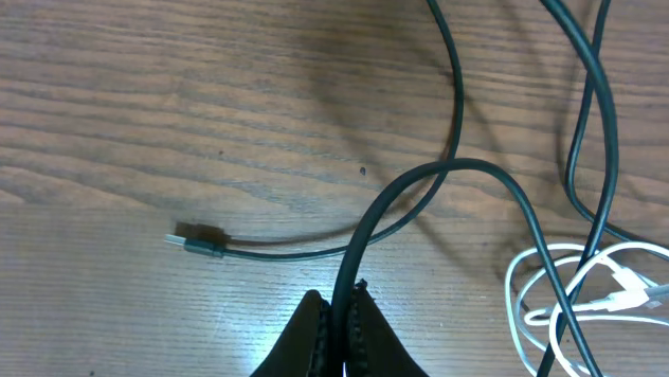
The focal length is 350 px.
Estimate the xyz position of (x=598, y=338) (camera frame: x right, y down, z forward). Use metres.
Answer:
(0.181, 0.103, 0.232)

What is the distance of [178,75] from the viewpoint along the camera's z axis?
8.11 inches

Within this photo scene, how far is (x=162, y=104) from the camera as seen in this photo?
20.7 centimetres

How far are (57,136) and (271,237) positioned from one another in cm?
14.3

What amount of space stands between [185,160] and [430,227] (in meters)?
0.159

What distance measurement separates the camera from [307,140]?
212 millimetres

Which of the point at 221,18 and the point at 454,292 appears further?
the point at 454,292

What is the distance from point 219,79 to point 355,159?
9.5cm

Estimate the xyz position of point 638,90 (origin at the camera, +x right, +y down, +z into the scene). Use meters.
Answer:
(0.196, -0.063, 0.218)

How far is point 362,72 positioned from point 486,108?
0.266ft

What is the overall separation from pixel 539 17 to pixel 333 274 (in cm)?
20.6

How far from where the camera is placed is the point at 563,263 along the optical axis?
226 mm

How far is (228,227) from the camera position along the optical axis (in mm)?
215

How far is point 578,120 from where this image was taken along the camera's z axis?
0.710ft

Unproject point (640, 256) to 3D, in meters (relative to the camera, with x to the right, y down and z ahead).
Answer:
(0.206, 0.046, 0.228)

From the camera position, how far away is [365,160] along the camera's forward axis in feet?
0.705

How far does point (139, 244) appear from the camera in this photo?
0.214 metres

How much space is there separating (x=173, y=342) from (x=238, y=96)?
162 millimetres

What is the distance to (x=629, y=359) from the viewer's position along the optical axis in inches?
9.23
